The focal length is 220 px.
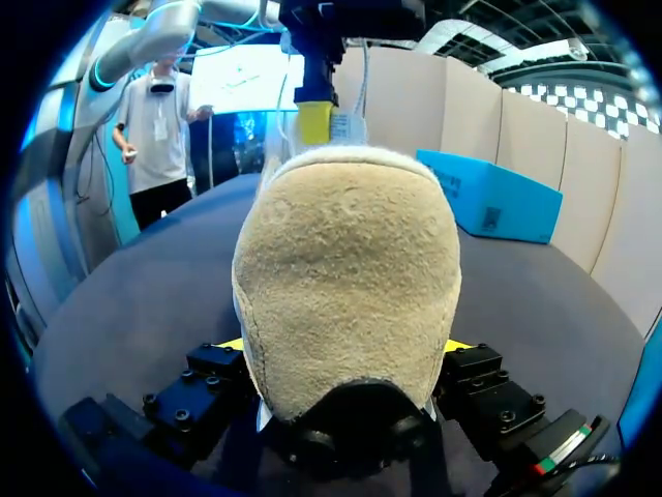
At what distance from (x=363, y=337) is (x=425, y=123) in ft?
6.41

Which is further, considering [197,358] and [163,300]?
[163,300]

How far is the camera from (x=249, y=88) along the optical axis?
125.4 centimetres

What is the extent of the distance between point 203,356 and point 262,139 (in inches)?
88.66

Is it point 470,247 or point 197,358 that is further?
point 470,247

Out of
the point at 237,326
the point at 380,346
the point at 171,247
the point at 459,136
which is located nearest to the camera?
the point at 380,346

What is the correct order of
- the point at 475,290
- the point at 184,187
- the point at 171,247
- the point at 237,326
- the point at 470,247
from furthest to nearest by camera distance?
the point at 184,187, the point at 470,247, the point at 171,247, the point at 475,290, the point at 237,326

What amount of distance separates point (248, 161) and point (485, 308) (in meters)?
2.25

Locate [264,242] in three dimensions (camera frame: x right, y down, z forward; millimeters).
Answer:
(-24, -4, 61)

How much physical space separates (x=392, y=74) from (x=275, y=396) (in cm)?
209.0

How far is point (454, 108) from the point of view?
1374 mm

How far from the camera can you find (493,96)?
1.36m

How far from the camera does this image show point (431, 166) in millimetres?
516

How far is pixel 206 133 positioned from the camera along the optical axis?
56.22 inches

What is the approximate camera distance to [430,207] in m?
0.06

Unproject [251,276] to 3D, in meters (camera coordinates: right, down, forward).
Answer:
(-0.029, 0.007, 0.063)

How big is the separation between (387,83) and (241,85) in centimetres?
121.1

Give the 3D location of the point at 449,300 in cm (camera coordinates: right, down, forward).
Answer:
(3.5, 1.5, 6.6)

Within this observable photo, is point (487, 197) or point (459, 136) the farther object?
point (459, 136)

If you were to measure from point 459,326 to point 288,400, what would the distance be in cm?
15.7

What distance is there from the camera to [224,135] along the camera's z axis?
1.61 m

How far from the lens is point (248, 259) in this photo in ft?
0.21

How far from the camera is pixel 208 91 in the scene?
3.621 feet
